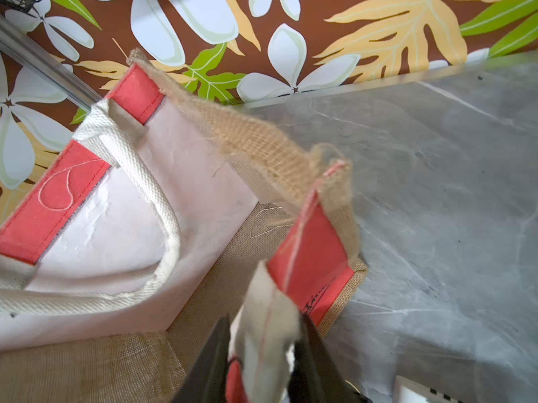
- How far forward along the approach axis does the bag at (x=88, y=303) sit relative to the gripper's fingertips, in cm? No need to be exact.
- 7 centimeters
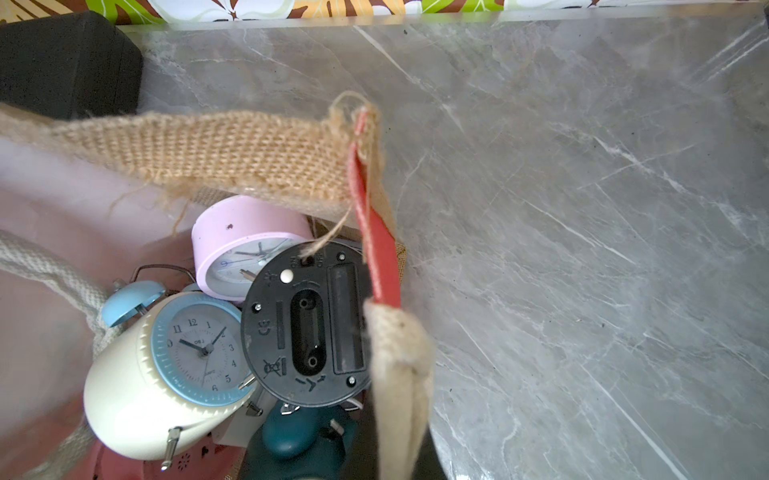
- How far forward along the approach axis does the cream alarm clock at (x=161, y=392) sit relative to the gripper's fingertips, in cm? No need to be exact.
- 3 centimeters
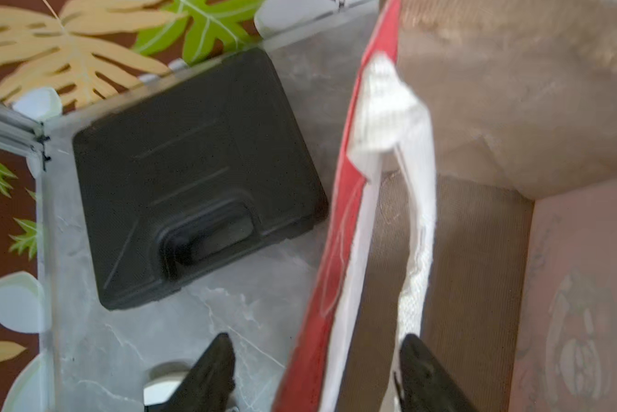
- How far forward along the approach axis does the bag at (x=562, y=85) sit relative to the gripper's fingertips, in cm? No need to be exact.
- 9 centimeters
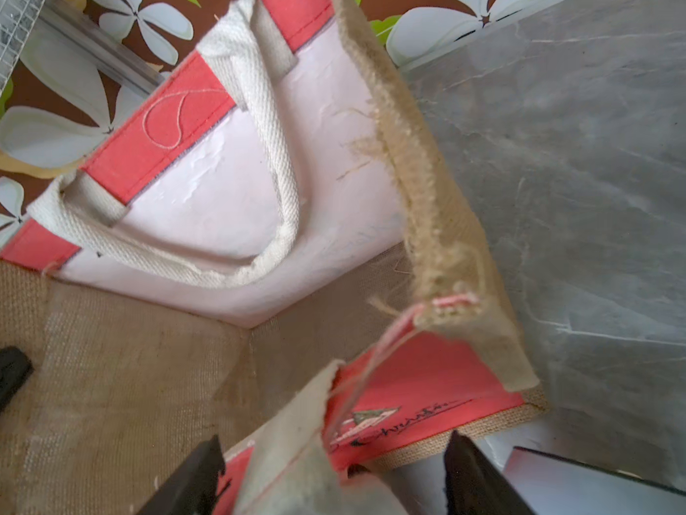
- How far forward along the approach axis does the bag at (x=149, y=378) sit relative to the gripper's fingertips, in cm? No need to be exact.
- 13 centimeters
